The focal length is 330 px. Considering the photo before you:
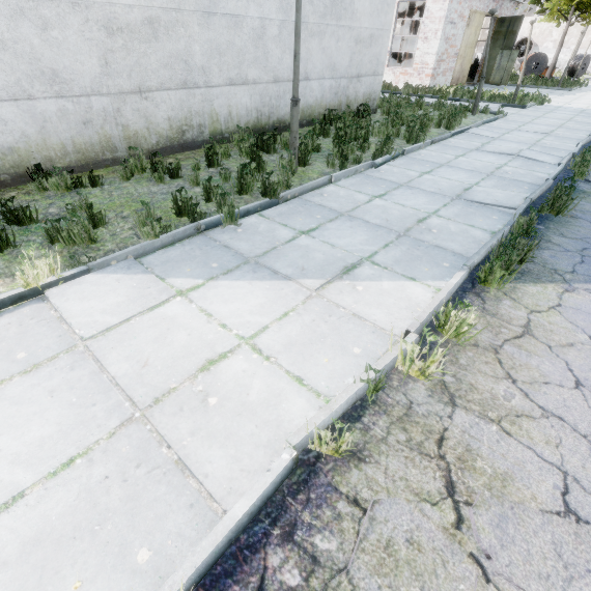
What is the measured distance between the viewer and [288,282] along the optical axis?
3.71 m

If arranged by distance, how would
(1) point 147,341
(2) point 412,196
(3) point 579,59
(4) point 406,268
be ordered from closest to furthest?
(1) point 147,341 < (4) point 406,268 < (2) point 412,196 < (3) point 579,59

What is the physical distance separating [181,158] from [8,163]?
314 cm

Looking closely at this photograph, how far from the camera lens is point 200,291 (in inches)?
138

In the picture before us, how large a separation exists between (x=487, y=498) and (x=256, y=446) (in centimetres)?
138

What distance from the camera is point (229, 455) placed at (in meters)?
2.12

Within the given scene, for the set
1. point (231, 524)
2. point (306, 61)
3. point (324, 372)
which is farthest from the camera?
point (306, 61)

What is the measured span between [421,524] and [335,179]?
19.1ft

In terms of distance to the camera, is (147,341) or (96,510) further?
(147,341)

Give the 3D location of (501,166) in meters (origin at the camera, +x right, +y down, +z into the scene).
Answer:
(4.72, -2.97, 7.78)

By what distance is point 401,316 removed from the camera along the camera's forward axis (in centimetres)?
331

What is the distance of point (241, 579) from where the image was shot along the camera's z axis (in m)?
1.64

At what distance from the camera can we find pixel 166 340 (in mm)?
2914

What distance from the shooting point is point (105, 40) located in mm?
5867

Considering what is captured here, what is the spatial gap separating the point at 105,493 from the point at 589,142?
46.2 feet

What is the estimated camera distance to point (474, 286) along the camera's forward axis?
3.79 metres

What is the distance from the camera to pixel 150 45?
6.43m

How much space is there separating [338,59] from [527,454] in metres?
11.8

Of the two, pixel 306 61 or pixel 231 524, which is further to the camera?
pixel 306 61

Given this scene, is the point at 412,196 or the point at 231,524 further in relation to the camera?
the point at 412,196

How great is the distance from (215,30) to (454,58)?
2058 cm

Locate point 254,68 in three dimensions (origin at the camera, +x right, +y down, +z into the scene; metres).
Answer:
(-1.05, -5.72, 8.38)

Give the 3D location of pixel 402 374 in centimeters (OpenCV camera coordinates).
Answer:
(87, 65, 272)
